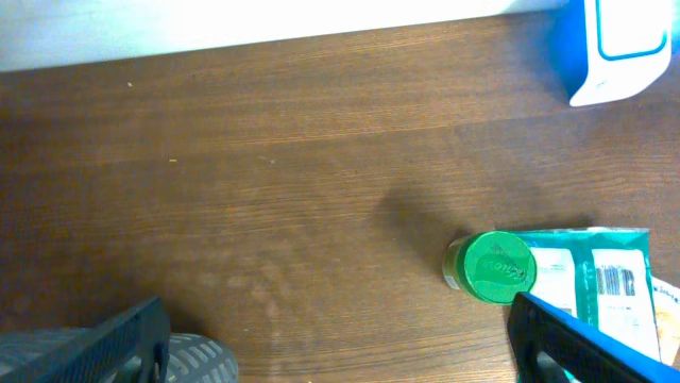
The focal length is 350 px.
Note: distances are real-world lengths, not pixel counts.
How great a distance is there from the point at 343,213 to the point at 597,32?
0.341 meters

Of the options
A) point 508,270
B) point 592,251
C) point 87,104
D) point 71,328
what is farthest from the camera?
point 87,104

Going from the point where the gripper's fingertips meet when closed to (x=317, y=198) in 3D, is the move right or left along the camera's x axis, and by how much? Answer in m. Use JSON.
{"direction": "left", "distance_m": 0.028}

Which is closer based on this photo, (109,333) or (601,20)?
(109,333)

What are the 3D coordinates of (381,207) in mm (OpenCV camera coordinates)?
(49, 19, 414)

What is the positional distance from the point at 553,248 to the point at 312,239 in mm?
267

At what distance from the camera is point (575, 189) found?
0.407 metres

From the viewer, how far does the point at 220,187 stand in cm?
42.9

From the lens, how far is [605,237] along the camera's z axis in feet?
1.203

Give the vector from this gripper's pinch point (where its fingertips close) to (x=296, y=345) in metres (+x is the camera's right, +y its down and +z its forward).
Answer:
(-0.049, 0.137, 0.290)

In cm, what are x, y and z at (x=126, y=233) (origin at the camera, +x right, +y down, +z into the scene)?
(-26.4, 5.1, 42.2)

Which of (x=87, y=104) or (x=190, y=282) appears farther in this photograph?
(x=87, y=104)

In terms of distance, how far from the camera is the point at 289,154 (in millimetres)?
434

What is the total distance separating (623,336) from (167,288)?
496 millimetres

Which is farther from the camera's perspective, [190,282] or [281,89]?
[281,89]

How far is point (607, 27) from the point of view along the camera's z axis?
36.8 centimetres

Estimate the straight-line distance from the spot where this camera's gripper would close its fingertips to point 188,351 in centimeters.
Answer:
24.6

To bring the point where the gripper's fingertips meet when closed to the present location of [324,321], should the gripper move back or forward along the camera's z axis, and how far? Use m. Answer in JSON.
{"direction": "forward", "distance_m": 0.294}

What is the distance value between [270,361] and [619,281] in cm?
38.1

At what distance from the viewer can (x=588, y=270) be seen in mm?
361

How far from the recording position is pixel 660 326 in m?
0.360

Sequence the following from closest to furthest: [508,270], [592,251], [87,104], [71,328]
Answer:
[508,270], [592,251], [71,328], [87,104]

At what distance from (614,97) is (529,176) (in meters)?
0.145

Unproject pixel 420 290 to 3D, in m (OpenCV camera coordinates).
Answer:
(0.089, 0.112, 0.391)

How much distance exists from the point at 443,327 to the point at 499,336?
6.2 centimetres

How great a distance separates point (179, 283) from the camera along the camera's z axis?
15.97 inches

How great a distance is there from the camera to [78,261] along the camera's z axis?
41.7 centimetres
